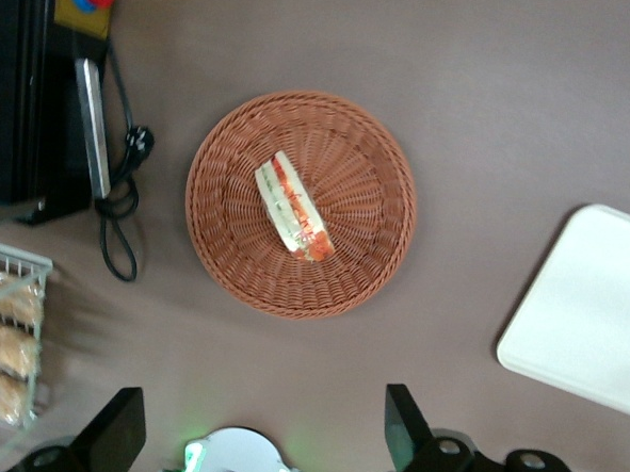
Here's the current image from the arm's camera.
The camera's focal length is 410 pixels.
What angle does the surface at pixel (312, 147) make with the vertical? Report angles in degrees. 89
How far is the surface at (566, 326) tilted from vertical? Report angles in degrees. 89
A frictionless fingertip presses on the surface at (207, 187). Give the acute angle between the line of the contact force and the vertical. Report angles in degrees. 62
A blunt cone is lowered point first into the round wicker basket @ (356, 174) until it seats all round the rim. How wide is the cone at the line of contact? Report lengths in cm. 27.3
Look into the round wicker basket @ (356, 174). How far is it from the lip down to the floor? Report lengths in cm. 4.5
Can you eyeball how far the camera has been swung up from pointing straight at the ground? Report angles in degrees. 16
